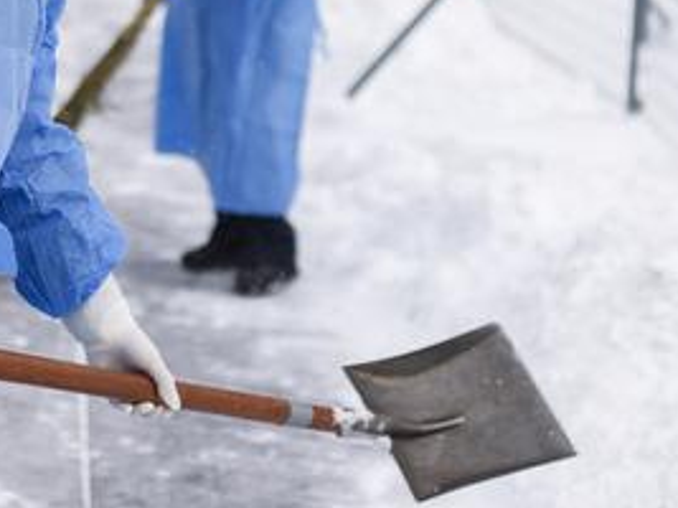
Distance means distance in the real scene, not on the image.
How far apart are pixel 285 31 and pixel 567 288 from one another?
3.88 feet

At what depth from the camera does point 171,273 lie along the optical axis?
5.38 m

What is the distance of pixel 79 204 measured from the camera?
2284 mm

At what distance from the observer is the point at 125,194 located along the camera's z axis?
6.15 meters

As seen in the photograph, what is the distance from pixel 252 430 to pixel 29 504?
72 centimetres

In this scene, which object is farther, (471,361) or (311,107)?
(311,107)

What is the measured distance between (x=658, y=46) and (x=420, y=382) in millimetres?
5313

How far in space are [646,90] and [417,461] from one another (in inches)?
179

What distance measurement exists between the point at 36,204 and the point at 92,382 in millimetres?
255

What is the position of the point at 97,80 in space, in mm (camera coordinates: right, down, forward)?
(-813, -585, 5512)

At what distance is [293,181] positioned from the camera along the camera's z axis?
16.9 ft

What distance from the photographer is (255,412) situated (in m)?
2.53

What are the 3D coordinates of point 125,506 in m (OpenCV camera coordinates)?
(-0.49, 0.57, 3.79)

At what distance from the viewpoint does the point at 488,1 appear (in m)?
9.74

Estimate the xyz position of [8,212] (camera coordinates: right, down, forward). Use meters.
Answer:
(-0.46, -0.06, 2.26)

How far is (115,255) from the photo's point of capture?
92.3 inches

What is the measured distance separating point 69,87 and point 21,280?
5268mm

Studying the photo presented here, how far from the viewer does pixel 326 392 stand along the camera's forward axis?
4481mm

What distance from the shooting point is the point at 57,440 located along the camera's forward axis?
412 centimetres
